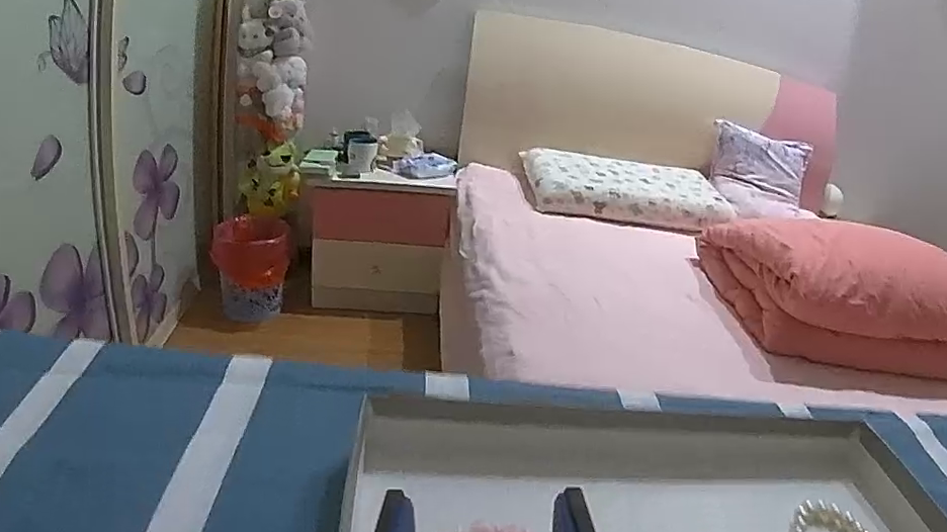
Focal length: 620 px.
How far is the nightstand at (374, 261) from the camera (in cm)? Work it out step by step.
Physical size ≈ 46.5 cm
Opposite edges: (372, 311), (380, 170)
Apparent size = √((380 - 372)² + (311 - 170)²) = 141 px
Depth = focal length × physical size / apparent size = 620 × 46.5 / 141 = 204.5 cm
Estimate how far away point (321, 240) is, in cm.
193.8
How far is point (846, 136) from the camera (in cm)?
220.8
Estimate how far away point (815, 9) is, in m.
1.945
